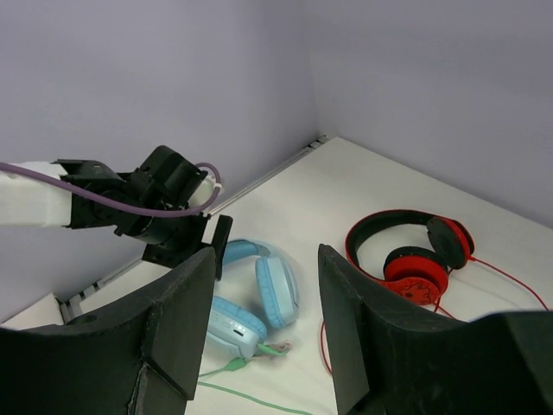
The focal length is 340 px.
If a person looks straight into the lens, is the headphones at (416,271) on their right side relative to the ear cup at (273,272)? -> no
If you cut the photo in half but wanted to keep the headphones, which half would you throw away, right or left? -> left
